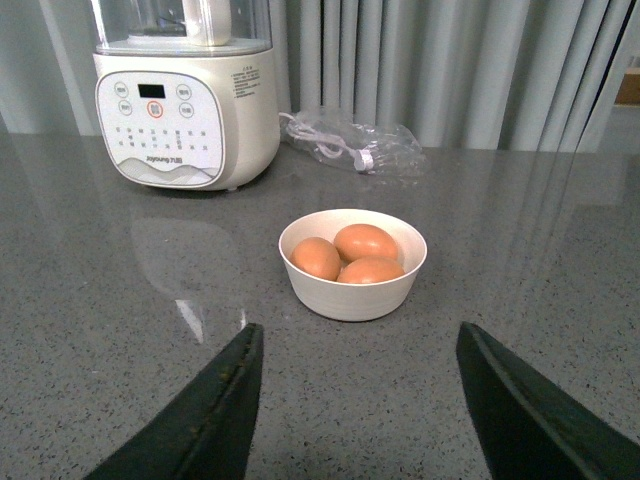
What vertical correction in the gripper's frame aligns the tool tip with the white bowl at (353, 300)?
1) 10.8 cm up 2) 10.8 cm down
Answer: 2
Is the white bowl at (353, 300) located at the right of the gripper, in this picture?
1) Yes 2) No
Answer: 1
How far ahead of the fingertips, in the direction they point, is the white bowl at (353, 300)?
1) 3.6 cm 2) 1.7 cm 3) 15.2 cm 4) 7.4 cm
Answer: 3
